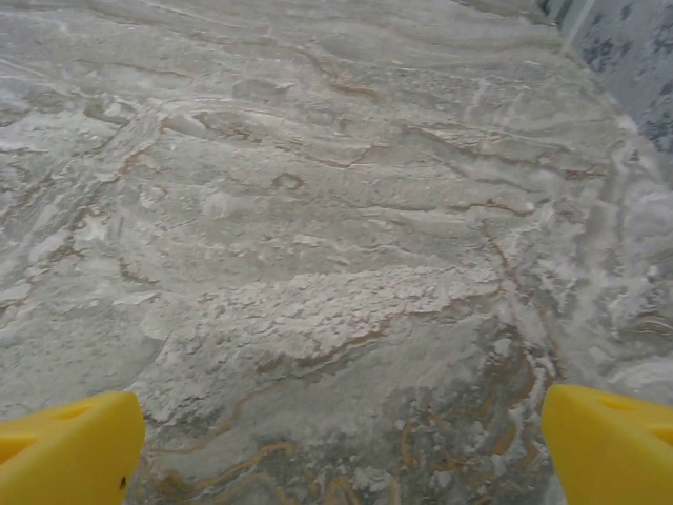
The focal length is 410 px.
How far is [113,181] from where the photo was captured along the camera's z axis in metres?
0.19

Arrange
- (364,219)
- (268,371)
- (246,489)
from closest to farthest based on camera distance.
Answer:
(246,489) → (268,371) → (364,219)

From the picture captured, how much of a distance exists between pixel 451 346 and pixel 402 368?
0.02 metres

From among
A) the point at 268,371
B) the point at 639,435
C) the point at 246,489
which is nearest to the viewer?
the point at 639,435

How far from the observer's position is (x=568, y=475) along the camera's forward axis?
86 mm

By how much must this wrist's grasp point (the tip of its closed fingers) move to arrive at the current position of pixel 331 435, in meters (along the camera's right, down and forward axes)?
(-0.003, 0.025, 0.042)

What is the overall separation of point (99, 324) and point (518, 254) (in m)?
0.18

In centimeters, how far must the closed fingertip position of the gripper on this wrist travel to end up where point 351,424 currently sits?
5.0

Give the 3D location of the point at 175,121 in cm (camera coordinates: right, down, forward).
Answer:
(-8.6, -7.0, 21.7)

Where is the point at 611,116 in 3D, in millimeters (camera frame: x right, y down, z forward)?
(185, -93, 275)

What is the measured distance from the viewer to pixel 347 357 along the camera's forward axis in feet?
0.50

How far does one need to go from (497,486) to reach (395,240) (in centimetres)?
10.2

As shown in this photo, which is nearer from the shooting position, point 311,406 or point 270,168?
point 311,406

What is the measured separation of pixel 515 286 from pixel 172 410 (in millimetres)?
145

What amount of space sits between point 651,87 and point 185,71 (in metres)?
0.36

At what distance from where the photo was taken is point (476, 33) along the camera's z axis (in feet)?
1.07

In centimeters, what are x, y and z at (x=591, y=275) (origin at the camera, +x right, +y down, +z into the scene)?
(11.8, 1.0, 18.9)

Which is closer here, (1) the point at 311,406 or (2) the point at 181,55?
(1) the point at 311,406

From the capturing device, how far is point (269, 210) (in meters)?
0.19

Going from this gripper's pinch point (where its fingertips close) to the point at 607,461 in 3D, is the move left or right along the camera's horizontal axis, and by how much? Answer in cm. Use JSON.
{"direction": "right", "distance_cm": 4.8}

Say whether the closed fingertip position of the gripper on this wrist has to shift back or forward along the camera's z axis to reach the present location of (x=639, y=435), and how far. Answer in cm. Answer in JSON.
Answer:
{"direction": "back", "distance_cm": 2.6}

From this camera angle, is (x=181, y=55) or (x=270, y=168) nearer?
(x=270, y=168)

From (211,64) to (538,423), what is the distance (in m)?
0.26

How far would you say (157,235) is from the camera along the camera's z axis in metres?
0.17

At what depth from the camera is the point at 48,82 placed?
22.3 centimetres

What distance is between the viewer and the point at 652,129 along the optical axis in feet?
1.10

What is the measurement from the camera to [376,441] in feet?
0.44
